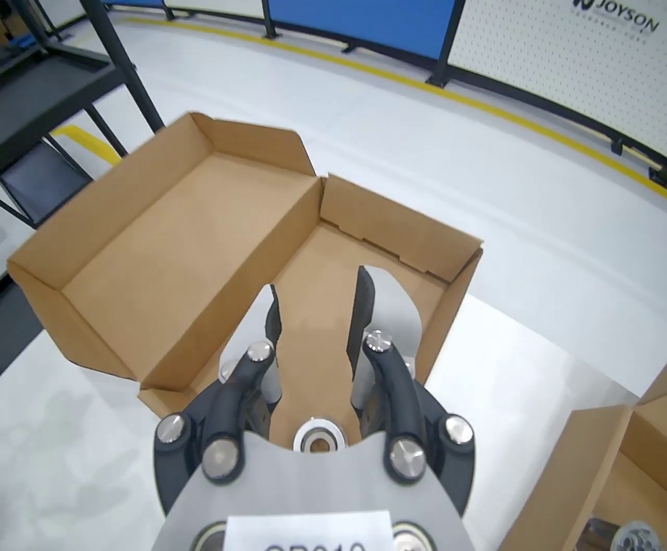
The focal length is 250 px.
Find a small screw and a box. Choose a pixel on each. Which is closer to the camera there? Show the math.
Small screw: pixel (170, 429), depth ≈ 7.1 cm
Box: pixel (139, 278), depth ≈ 27.9 cm
Comparison: 7.1 < 27.9
Closer: small screw
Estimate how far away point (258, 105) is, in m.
1.279
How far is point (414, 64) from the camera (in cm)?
143.4
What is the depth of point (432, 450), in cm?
7.1
